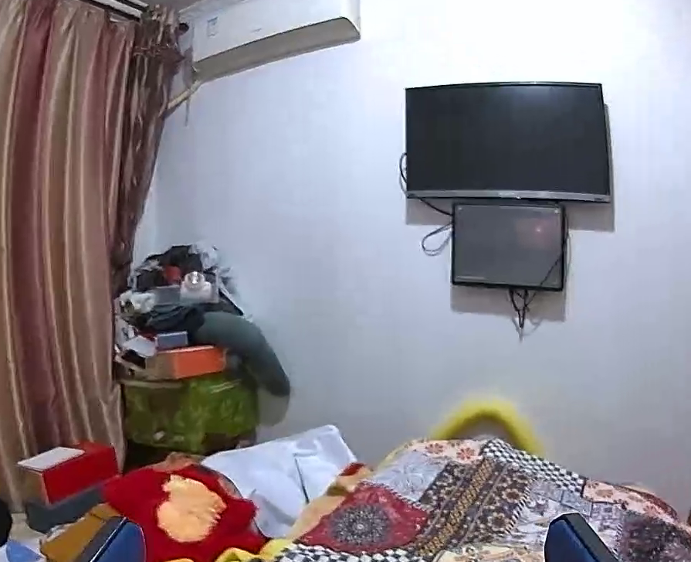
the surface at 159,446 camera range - 171.4 centimeters
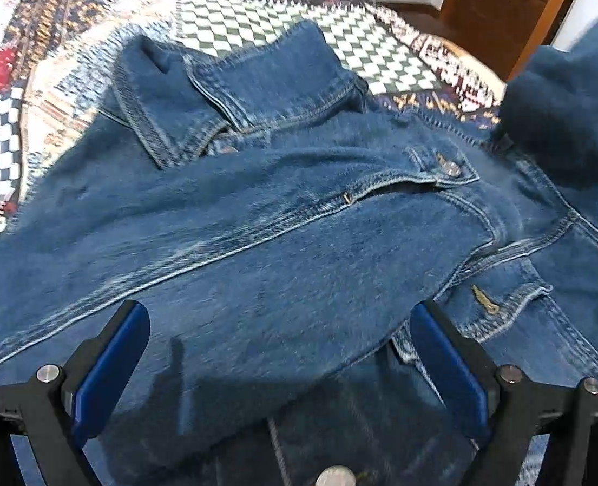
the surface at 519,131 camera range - 23.2 centimeters
